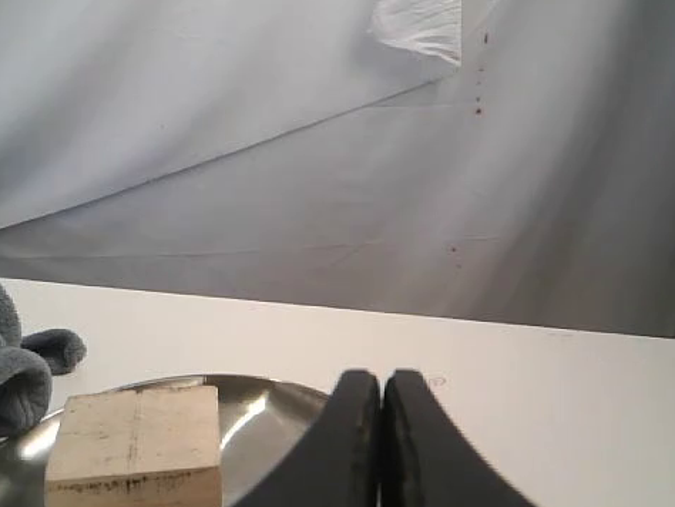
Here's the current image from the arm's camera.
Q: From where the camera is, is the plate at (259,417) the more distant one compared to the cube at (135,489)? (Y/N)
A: Y
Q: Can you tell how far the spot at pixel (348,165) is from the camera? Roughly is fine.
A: approximately 48 inches
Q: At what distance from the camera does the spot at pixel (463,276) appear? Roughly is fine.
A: approximately 51 inches
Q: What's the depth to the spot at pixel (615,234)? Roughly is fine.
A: approximately 50 inches
